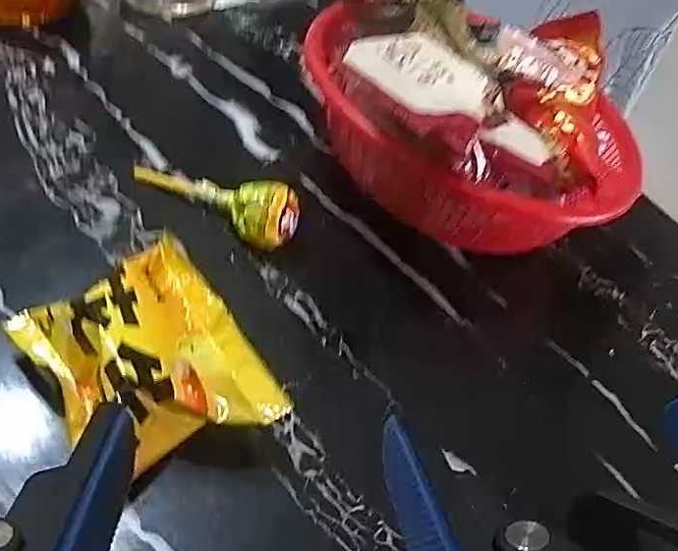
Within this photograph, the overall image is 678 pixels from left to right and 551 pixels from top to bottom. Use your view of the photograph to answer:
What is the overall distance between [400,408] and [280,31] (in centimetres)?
27.2

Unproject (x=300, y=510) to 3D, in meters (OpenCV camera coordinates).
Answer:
(-0.011, 0.076, 0.184)

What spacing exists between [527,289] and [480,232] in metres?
0.048

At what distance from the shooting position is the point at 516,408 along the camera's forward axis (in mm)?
233

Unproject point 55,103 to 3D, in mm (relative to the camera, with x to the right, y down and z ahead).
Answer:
(-145, -90, 279)

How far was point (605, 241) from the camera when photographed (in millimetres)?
322

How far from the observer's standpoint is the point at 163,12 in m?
0.361

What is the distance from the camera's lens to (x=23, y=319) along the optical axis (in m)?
0.178

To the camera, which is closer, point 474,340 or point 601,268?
point 474,340

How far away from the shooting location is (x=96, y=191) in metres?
0.248

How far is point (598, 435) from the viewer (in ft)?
0.769

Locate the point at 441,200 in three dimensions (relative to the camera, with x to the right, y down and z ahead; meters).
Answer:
(0.041, -0.029, 0.237)

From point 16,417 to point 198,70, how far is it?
0.745 ft

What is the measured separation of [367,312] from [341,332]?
0.052ft

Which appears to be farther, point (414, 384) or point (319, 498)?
point (414, 384)

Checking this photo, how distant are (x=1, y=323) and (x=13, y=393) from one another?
0.030m

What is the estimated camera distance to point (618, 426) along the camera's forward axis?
24.0cm

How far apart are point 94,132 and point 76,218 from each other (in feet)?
0.197

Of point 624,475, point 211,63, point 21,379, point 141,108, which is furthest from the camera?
point 211,63

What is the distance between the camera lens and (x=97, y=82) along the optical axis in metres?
0.299

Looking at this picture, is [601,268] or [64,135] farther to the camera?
[601,268]

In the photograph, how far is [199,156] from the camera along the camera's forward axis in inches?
10.96

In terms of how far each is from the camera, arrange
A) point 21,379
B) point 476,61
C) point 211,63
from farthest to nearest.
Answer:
point 211,63
point 476,61
point 21,379
